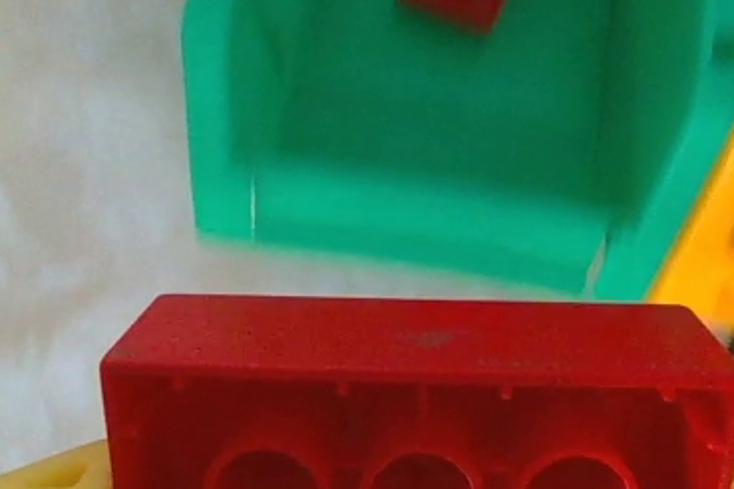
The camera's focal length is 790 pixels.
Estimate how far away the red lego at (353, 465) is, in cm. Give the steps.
Actual size ≈ 6.1 cm
Edges: (112, 460), (730, 474)
Size in the image = √((730 - 112)² + (474 - 460)²) = 618 px
Depth = focal length · actual size / size in the image = 790 · 6.1 / 618 = 7.8 cm
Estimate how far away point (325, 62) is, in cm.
24.2
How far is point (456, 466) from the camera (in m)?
0.082
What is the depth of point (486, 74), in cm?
24.6
